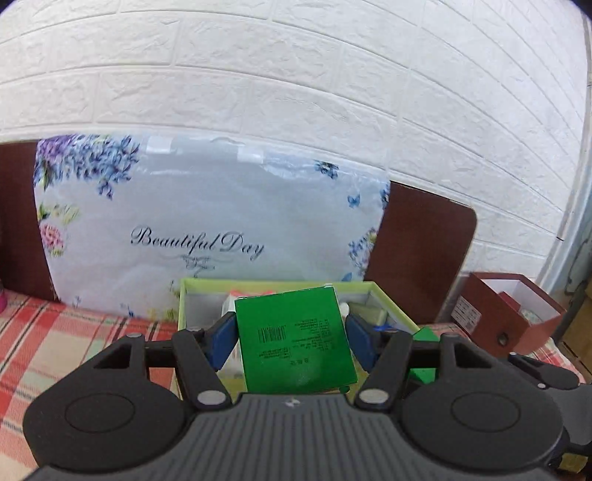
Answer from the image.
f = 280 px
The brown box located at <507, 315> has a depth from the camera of 37.1 centimetres.
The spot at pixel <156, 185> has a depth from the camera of 28.5 centimetres.
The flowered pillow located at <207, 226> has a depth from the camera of 32.0 centimetres.
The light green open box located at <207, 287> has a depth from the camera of 33.1 centimetres.
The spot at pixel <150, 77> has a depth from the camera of 24.5 centimetres.
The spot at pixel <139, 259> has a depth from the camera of 32.1 centimetres.
